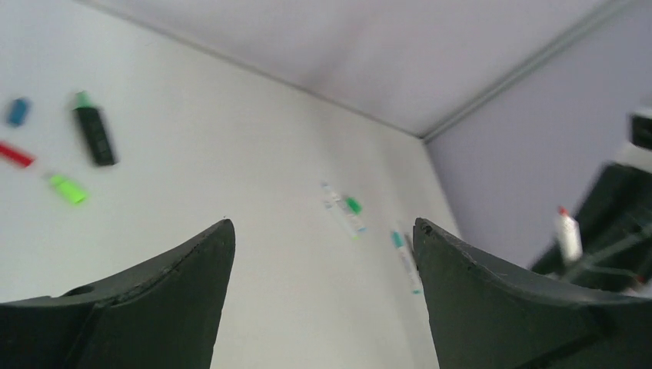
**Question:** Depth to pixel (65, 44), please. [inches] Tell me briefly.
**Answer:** 16.4 inches, roughly.

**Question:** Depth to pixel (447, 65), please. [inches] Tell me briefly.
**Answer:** 30.1 inches, roughly.

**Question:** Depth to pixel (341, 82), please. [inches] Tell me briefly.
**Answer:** 29.1 inches, roughly.

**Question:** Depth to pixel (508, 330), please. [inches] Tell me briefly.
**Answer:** 2.8 inches, roughly.

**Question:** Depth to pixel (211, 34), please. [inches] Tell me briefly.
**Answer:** 22.3 inches, roughly.

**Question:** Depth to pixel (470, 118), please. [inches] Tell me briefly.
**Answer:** 35.9 inches, roughly.

